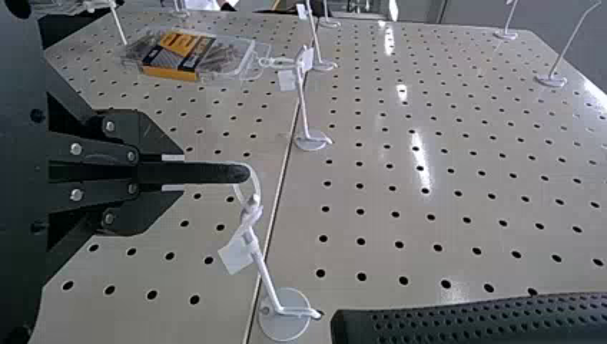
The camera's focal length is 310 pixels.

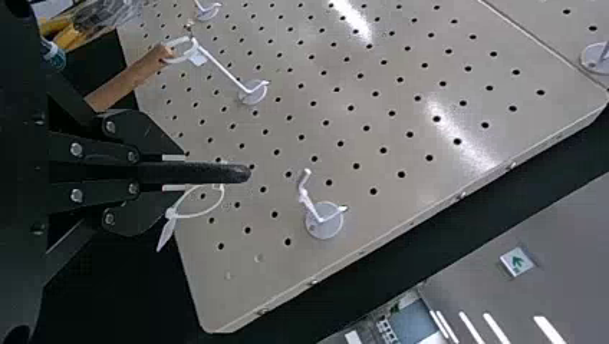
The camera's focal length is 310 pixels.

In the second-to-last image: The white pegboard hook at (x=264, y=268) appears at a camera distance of 166 mm.
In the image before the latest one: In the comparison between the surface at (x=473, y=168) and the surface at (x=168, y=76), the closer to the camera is the surface at (x=168, y=76).
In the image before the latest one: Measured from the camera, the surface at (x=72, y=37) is 507 mm away.
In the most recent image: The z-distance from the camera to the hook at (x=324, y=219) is 271 mm.
